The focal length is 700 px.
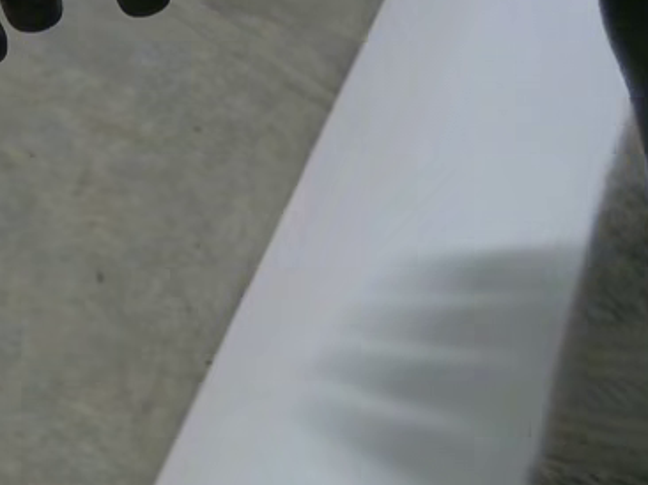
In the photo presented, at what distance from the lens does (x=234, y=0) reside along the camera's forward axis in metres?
0.53

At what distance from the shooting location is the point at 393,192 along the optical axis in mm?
372

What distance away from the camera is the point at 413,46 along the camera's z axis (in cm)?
45.8

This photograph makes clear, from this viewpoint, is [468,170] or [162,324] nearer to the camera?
[468,170]

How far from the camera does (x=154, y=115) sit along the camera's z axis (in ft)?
1.63

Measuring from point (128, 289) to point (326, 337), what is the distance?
0.19 m

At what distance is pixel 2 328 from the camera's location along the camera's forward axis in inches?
17.46

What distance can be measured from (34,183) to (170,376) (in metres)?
0.17

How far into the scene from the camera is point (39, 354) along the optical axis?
0.45m

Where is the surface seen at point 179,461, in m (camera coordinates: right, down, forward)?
(-0.097, 0.147, 0.458)

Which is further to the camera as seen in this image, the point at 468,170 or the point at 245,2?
the point at 245,2

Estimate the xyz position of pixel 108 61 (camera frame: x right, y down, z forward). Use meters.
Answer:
(-0.154, -0.130, 0.484)

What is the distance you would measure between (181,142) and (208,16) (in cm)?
9.9

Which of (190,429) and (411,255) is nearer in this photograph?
(411,255)

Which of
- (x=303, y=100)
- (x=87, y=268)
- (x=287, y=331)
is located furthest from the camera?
(x=303, y=100)

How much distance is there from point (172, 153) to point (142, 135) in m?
0.03

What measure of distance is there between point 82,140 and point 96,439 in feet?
0.69

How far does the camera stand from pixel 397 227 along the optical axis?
34.8cm

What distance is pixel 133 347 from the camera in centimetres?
48.0

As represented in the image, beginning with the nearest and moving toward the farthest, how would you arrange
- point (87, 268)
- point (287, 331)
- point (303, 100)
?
point (287, 331), point (87, 268), point (303, 100)

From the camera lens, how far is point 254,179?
52.6 centimetres

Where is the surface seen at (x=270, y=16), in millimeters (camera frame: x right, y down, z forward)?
(-43, -176, 539)

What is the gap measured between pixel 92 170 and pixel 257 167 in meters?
0.12
